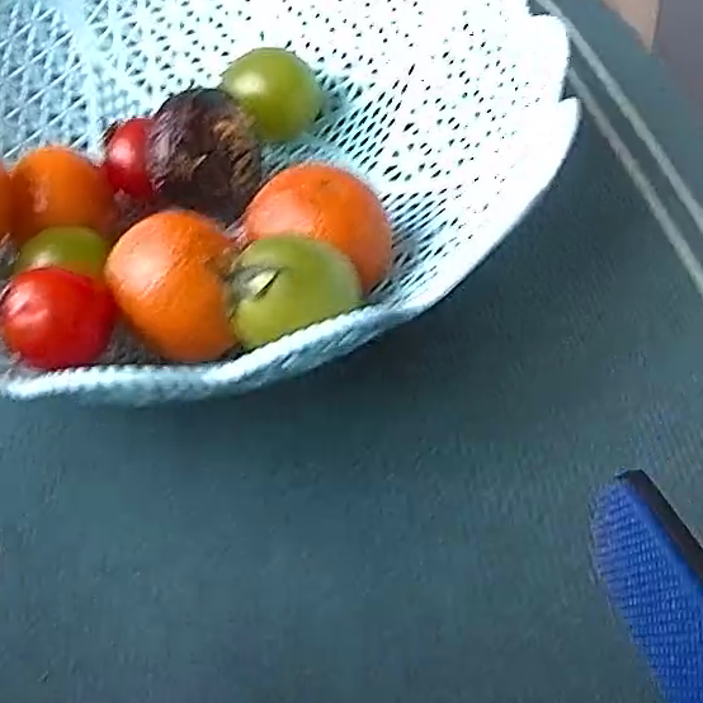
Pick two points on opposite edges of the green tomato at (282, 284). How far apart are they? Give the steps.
True span ~ 2.7 cm
Edge pixels: (229, 305), (348, 258)
Span in pixels = sqrt((348 - 229)**2 + (305 - 258)**2) = 128 px
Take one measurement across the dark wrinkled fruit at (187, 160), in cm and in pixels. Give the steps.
True span ~ 3.5 cm
Edge pixels: (143, 169), (261, 146)
Span in pixels = sqrt((261 - 143)**2 + (169 - 146)**2) = 120 px
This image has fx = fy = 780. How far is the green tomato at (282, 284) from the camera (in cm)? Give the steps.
Distance = focal length * true span / span in pixels = 780 * 2.7 / 128 = 16.5 cm
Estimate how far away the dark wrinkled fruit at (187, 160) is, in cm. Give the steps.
Distance = focal length * true span / span in pixels = 780 * 3.5 / 120 = 22.8 cm
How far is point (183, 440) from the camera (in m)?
0.188
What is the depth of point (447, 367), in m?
0.199
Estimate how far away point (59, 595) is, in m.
0.157
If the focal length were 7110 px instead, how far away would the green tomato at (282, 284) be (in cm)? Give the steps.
Distance = focal length * true span / span in pixels = 7110 * 2.7 / 128 = 150.0 cm
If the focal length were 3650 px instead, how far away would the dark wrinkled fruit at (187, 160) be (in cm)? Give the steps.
Distance = focal length * true span / span in pixels = 3650 * 3.5 / 120 = 106.5 cm
